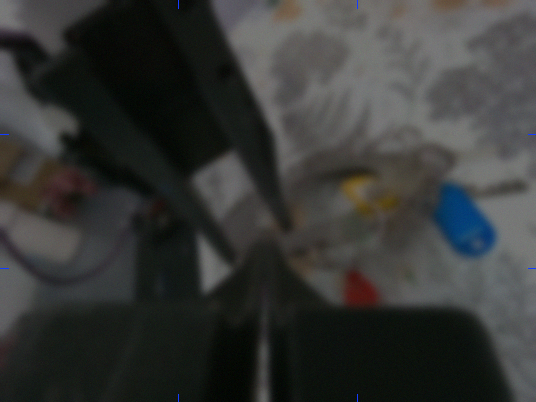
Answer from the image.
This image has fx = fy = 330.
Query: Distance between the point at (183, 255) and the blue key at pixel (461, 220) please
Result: 0.298 metres
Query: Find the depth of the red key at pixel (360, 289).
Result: 0.196 metres
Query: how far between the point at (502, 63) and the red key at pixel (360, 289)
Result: 0.174 metres
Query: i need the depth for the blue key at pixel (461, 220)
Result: 0.180 metres
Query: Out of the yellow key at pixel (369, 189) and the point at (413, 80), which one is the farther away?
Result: the point at (413, 80)
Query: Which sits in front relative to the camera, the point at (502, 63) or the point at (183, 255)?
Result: the point at (502, 63)
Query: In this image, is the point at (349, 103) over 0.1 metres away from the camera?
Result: yes
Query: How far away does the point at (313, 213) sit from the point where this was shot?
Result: 0.270 metres
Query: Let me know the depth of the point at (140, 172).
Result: 0.155 metres
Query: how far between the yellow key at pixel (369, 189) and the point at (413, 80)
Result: 0.142 metres
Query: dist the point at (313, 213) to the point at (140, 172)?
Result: 0.153 metres
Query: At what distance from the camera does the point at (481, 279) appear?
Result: 0.170 metres
